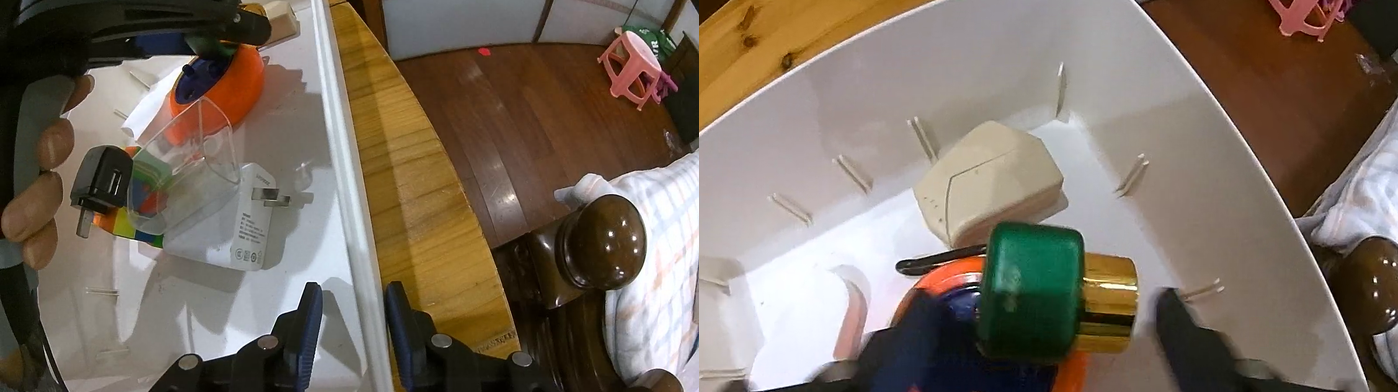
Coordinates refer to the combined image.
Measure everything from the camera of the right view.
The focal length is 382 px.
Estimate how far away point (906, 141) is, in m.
0.17
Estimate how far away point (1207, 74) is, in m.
1.04
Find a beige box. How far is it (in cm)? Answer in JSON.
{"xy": [988, 184], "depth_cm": 15.6}
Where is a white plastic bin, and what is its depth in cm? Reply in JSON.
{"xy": [1165, 80], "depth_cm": 11.7}
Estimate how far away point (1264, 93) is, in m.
1.04
